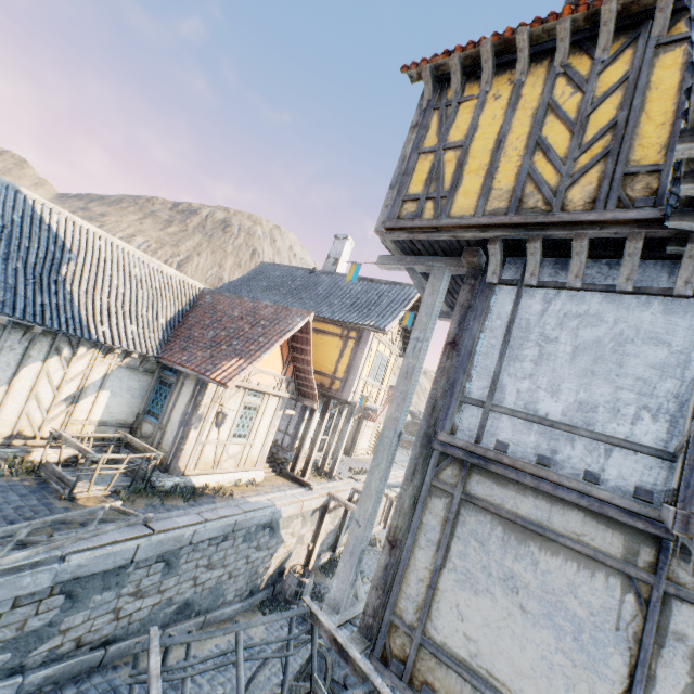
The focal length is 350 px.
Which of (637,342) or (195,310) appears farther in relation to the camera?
(195,310)

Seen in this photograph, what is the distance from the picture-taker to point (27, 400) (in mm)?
8453

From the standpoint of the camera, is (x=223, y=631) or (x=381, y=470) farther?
(x=381, y=470)

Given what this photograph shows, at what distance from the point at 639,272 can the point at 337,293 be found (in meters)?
13.3

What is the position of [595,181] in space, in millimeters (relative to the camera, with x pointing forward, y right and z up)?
(4191, 3006, 1997)

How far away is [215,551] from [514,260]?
979 centimetres

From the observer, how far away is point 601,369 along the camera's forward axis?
13.4 feet

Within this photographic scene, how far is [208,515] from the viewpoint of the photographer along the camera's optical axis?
28.9 feet

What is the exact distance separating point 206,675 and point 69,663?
9.48 feet

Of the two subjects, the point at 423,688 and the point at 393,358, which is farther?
the point at 393,358

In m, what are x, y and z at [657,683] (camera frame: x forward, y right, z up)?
(3.16, 2.83, -3.06)

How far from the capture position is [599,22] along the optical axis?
463cm

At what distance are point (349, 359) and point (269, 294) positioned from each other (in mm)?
5937

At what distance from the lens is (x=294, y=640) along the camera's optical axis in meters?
4.17

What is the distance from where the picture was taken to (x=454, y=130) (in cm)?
565

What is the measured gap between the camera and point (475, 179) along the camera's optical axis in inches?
203

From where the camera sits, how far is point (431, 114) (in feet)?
19.8

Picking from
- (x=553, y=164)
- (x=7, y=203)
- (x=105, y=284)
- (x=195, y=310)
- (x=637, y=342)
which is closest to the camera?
(x=637, y=342)

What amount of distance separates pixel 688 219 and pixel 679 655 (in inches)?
159

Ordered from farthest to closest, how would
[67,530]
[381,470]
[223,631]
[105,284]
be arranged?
[105,284], [67,530], [381,470], [223,631]

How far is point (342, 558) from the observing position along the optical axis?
5.36 m

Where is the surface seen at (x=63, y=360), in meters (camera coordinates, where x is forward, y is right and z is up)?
(8.90, -7.27, -0.35)

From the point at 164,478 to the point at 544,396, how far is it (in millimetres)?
9540
